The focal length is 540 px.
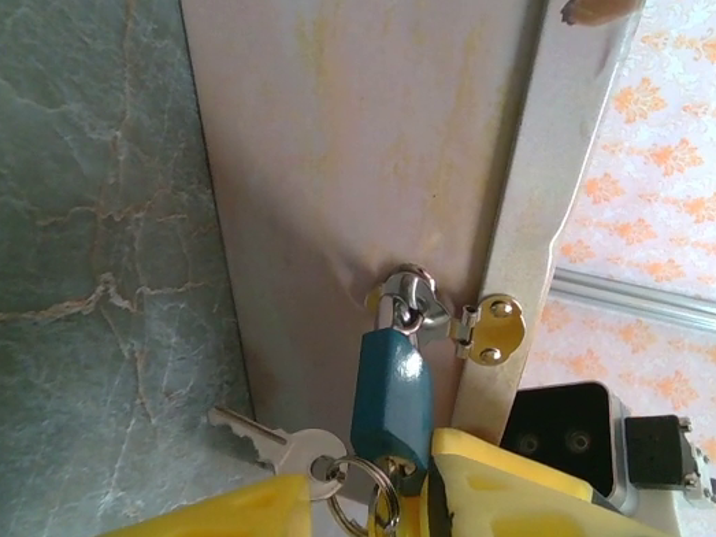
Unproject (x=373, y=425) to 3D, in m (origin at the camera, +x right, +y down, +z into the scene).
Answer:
(0.003, 0.029, 0.097)

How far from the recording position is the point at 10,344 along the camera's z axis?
9.0 cm

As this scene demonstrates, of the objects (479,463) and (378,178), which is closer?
(479,463)

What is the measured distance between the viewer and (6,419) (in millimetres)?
93

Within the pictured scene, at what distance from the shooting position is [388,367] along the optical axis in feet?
0.35

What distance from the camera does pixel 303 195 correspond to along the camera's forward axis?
128 millimetres

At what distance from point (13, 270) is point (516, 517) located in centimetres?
8.6

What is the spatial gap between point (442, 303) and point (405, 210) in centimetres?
2.4

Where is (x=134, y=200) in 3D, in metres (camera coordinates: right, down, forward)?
(-0.046, -0.014, 0.112)

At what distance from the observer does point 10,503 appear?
0.320ft

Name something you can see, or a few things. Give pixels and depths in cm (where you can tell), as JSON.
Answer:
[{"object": "key", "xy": [259, 436]}, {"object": "tin", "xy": [341, 121], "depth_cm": 11.3}, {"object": "padlock", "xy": [389, 395], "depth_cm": 10.2}]

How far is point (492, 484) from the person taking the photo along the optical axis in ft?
0.26

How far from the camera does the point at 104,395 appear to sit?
0.380ft

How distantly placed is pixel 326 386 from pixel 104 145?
3.76 inches

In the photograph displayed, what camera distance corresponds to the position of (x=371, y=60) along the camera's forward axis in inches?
4.10

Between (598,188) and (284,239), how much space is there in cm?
64.4

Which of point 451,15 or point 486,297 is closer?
point 451,15

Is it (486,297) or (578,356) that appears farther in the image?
(578,356)
